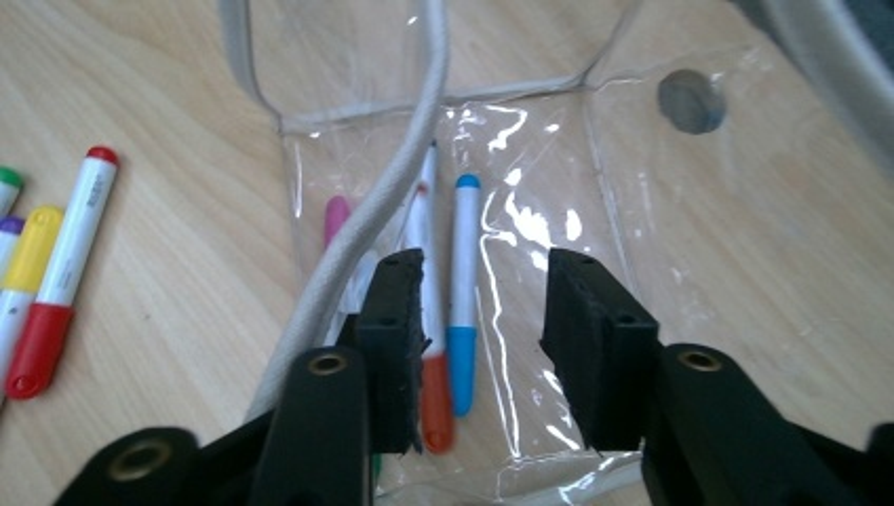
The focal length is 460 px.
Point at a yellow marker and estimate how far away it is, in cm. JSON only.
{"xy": [24, 279], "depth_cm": 23.2}
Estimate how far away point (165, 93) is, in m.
0.277
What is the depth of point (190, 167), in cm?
26.8
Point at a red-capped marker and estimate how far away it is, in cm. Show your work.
Position in the image: (39, 346)
Opposite edges: (22, 397), (105, 149)
Size in the image = √((105 - 22)² + (397 - 149)²) = 262 px
Actual size ≈ 13.3 cm
Distance from the camera = focal length × actual size / size in the image = 460 × 13.3 / 262 = 23.4 cm
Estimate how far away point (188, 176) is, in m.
0.267
